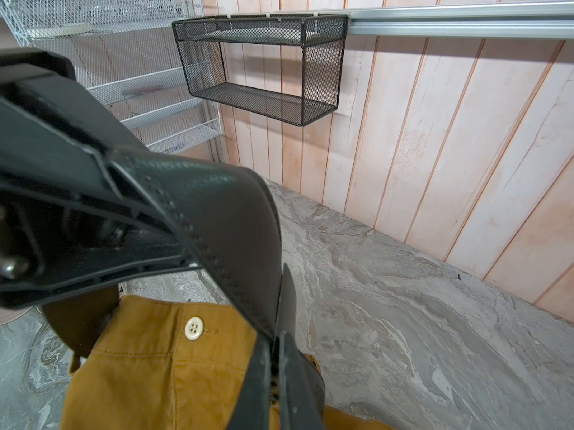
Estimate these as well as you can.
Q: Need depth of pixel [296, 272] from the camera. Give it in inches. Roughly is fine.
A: Approx. 19 in
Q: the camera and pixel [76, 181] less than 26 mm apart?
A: No
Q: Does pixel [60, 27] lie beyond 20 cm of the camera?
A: Yes
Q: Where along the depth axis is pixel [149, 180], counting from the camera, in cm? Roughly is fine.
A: Approx. 6 cm
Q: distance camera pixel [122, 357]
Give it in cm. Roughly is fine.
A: Approx. 16 cm
